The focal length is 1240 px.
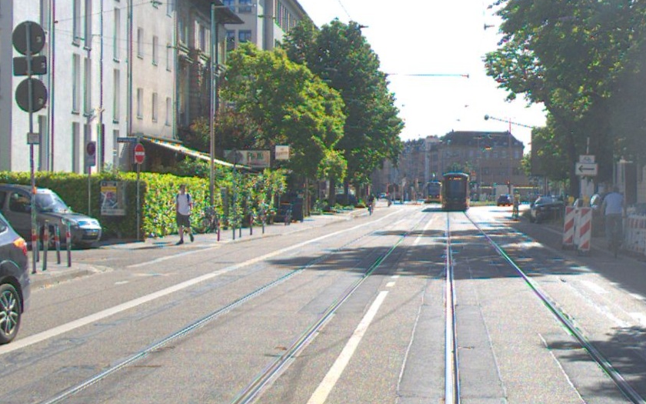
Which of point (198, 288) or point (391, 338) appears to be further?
point (198, 288)

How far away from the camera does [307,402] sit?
9.38 meters

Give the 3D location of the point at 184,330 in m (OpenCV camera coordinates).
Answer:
(-1.58, 1.42, 14.74)

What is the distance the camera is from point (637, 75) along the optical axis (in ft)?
119

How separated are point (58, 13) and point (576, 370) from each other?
42.3 metres

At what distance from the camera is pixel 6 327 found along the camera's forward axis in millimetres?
13636

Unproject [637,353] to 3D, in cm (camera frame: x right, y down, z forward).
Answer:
(306, 142, 1185)

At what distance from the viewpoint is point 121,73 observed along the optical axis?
196ft

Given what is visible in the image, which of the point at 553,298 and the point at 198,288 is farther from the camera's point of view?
the point at 198,288

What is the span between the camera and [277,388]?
1008 centimetres

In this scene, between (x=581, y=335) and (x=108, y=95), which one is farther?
(x=108, y=95)

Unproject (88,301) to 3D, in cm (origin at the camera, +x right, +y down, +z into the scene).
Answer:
(-339, 139, 1882)

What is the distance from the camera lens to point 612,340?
517 inches

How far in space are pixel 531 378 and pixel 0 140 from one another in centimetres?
3742

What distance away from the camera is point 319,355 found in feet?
39.7

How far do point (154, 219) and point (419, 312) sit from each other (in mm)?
25727

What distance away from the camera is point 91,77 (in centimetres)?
5521

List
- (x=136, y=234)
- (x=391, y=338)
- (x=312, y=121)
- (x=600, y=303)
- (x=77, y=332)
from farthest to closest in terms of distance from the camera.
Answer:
(x=312, y=121)
(x=136, y=234)
(x=600, y=303)
(x=77, y=332)
(x=391, y=338)

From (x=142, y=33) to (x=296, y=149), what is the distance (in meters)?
14.8

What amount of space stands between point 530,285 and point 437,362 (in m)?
9.42

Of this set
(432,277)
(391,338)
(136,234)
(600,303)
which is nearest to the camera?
(391,338)

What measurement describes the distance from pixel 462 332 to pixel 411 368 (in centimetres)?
309

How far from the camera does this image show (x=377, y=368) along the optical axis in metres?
11.1
